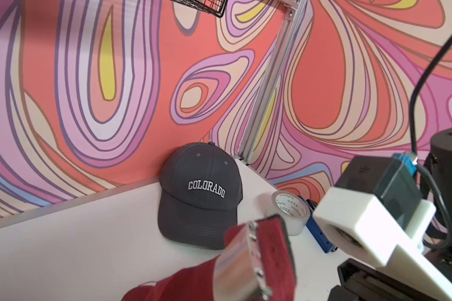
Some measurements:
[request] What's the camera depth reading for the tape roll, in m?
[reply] 0.633 m
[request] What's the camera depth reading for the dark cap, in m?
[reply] 0.532 m
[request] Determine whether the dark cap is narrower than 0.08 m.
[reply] No
